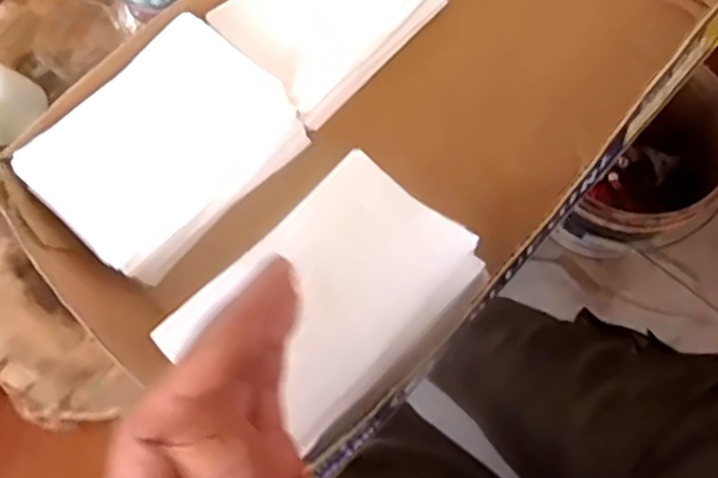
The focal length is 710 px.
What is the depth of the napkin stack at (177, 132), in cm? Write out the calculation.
Opposite edges: (75, 234), (258, 65)
Real size ≈ 16.1 cm
Size in the image = sqrt((258 - 75)^2 + (234 - 65)^2) = 249 px
Depth = focal length * real size / size in the image = 710 * 16.1 / 249 = 45.9 cm
